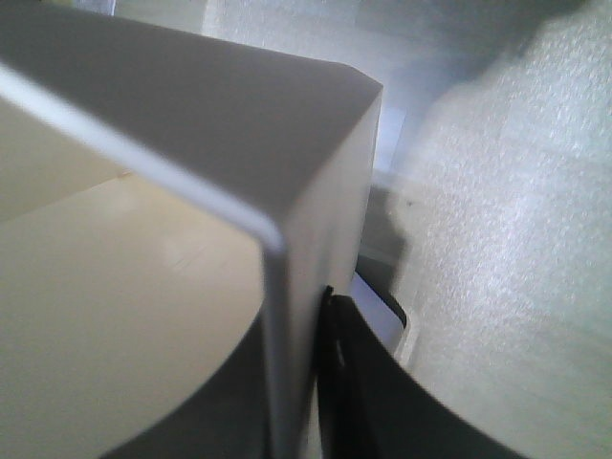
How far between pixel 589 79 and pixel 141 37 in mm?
652

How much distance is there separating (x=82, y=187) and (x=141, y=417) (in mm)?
254

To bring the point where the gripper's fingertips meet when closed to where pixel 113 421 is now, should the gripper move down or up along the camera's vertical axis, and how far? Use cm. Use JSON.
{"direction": "down", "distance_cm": 7.4}

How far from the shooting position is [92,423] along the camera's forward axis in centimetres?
23.1

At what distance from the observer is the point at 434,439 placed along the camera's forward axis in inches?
2.41

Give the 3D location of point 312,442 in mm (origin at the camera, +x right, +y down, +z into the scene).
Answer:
(1, 60, 125)

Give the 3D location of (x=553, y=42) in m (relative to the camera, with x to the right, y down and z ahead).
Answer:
(0.323, -0.226, 0.626)

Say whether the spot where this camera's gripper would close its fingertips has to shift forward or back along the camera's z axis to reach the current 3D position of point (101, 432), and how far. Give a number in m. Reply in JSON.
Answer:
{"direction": "forward", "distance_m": 0.109}

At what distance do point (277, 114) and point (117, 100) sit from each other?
0.040m

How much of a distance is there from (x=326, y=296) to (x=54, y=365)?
19.8 centimetres

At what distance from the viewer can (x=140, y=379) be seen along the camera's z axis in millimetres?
262

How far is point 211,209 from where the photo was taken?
68 mm

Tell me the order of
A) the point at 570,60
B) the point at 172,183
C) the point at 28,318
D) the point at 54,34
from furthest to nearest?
1. the point at 570,60
2. the point at 28,318
3. the point at 54,34
4. the point at 172,183

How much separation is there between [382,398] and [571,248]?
67.6 cm

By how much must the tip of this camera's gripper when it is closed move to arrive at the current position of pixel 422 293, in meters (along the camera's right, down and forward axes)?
(0.180, 0.095, 0.624)

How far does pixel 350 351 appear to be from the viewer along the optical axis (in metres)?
0.087

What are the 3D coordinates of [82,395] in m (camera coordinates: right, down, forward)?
(-0.116, 0.093, 0.243)

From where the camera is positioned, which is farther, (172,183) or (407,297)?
(407,297)

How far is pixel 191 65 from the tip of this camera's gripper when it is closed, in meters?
0.074

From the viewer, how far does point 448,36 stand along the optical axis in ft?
2.232

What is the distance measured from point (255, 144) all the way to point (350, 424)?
0.051 metres

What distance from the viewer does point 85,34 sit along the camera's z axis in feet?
0.361

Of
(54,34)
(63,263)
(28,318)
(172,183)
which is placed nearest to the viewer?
(172,183)

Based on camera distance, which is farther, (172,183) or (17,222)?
(17,222)

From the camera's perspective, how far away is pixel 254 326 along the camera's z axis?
0.096 m

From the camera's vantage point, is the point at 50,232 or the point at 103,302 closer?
the point at 103,302

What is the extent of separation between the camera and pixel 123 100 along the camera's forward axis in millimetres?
85
